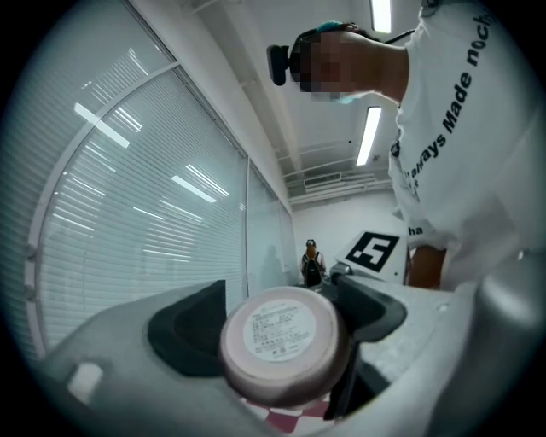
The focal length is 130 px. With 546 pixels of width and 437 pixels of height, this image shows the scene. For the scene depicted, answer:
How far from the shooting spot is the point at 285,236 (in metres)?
2.464

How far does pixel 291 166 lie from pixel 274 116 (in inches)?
54.93

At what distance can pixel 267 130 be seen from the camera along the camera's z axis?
2338 mm

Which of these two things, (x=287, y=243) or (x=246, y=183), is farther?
(x=287, y=243)

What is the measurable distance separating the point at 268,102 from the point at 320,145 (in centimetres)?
143.7

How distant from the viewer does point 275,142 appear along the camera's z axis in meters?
2.641

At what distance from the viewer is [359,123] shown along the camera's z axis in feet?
6.718

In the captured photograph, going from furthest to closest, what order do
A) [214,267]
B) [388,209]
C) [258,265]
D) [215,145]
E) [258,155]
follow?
[388,209]
[258,155]
[258,265]
[215,145]
[214,267]

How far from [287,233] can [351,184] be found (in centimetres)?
215.3

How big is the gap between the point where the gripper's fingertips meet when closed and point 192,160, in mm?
835

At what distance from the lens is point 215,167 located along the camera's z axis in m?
0.844

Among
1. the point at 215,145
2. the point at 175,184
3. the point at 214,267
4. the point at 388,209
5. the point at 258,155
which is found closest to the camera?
the point at 175,184

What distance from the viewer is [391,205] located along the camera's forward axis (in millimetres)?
3140

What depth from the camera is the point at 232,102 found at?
113.2 cm

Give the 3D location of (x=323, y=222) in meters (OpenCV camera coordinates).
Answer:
(1.250, 0.154, 3.459)

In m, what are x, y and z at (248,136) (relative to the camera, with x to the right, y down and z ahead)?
(-0.394, -1.059, 1.501)

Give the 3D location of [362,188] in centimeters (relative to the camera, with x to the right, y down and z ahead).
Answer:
(228.7, -78.7, 313.4)

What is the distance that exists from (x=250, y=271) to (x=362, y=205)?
3.632 meters

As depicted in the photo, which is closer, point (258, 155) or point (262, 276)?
point (262, 276)

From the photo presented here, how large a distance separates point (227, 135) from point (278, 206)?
60.24 inches

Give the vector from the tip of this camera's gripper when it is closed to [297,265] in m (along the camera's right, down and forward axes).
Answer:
(0.461, 1.187, 3.000)

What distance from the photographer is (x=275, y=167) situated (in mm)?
2698

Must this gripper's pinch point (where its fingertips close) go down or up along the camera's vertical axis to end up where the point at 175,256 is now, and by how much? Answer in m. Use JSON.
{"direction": "down", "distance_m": 0.124}

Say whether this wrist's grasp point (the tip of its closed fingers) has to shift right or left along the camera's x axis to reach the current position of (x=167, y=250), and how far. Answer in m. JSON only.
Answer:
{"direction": "left", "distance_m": 0.484}

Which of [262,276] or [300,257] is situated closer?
[262,276]

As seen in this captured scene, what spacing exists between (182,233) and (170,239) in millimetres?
75

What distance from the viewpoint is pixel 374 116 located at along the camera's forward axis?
1311 millimetres
